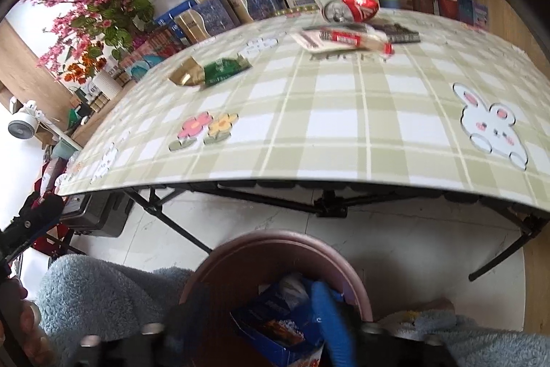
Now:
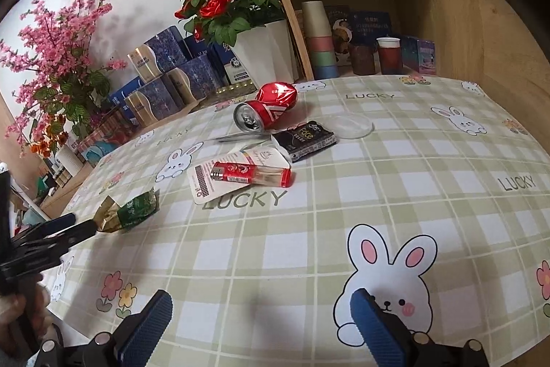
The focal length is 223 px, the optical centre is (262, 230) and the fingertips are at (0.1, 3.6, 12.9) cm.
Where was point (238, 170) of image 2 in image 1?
[346, 35]
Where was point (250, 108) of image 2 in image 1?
[343, 5]
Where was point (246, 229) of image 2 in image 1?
[364, 70]
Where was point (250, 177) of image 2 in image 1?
[358, 41]
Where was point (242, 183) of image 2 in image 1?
[350, 45]
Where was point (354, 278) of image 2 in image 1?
[467, 109]
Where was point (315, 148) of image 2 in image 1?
[406, 38]
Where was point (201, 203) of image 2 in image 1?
[311, 52]
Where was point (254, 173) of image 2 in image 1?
[361, 39]
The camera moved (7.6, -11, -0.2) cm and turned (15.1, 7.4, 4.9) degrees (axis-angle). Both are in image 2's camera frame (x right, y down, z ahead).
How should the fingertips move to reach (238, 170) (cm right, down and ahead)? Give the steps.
In image 1: (346, 35)
Lens distortion: too large to triangulate
Estimated depth ≈ 22.4 cm
Right of the camera = (x − centre x) × depth / focal length = (238 − 262) × 22.4 / 223 = -2.4 cm
Down from the camera = (y − centre y) × depth / focal length = (170 − 230) × 22.4 / 223 = -6.0 cm
Offset = (right, down, depth) − fingertips = (-2.4, -6.0, 22.4) − (0.1, 3.6, 12.9) = (-2.5, -9.6, 9.5) cm
Between the fingers? no
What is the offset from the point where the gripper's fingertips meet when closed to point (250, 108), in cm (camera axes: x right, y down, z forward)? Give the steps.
In image 1: (343, 5)
Lens distortion: too large to triangulate
Estimated depth ≈ 26.9 cm
Right of the camera ≈ -1.6 cm
Down from the camera ≈ -16.4 cm
Offset = (right, down, depth) − fingertips = (-1.6, -16.4, 26.9) − (0.1, 3.6, 12.9) = (-1.7, -20.0, 14.0) cm
Between the fingers? no
